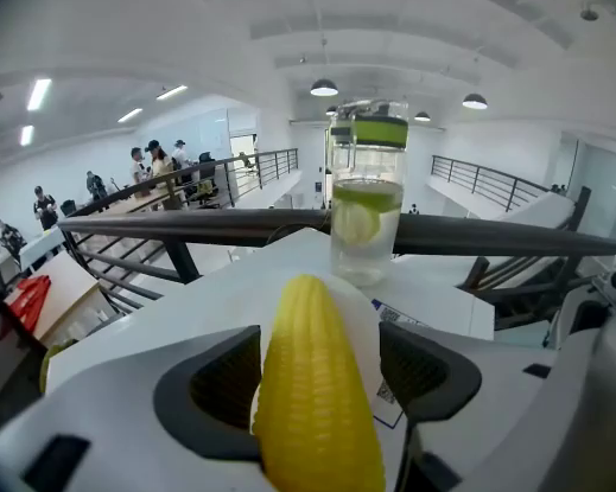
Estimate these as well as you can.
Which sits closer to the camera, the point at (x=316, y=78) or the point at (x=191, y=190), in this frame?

point at (x=191, y=190)

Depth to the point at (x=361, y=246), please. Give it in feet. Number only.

0.6

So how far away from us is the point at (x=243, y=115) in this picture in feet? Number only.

13.6

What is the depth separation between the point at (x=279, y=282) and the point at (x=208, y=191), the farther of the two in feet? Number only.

8.3

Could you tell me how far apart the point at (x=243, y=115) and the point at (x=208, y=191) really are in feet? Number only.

10.0

